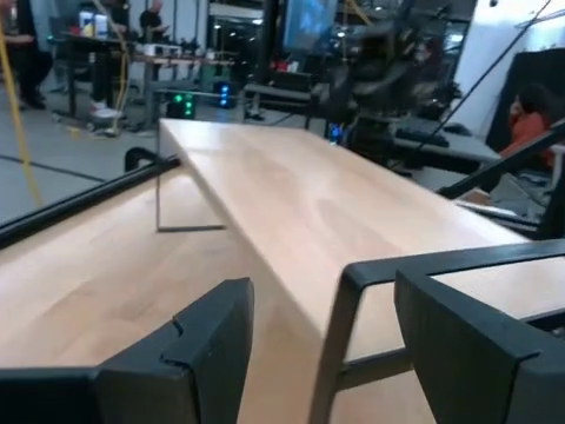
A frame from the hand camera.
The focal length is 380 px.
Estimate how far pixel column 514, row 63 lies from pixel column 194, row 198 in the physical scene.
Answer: 3.81 m
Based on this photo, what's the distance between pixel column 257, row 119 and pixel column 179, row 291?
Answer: 0.94 m
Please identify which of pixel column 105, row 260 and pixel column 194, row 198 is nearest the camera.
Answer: pixel column 105, row 260
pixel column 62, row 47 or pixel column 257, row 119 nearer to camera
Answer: pixel column 257, row 119
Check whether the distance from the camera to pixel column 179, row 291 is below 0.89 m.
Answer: yes
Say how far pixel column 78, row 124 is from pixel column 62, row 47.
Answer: 0.69 m
